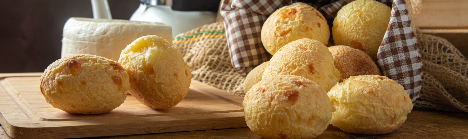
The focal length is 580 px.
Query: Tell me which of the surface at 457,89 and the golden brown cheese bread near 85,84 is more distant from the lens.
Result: surface at 457,89
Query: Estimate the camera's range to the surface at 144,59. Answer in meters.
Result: 0.432
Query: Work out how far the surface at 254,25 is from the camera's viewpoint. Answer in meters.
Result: 0.523
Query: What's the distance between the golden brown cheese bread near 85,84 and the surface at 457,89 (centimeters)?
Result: 31.1
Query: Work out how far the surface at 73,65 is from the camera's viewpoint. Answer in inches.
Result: 16.5
